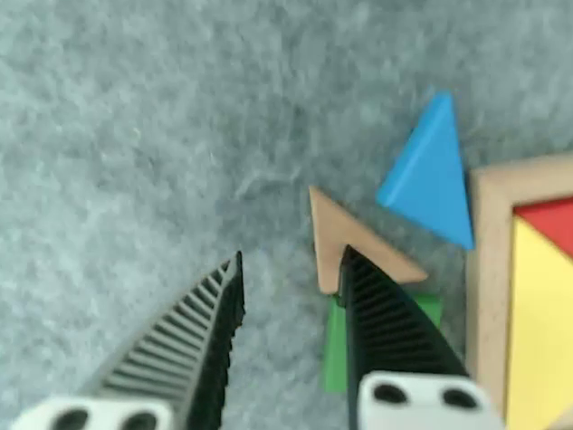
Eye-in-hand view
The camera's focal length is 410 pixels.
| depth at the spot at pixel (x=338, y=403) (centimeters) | 14.7 |
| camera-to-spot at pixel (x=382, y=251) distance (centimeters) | 12.7 |
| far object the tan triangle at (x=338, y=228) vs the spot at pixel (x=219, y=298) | tan triangle at (x=338, y=228) |
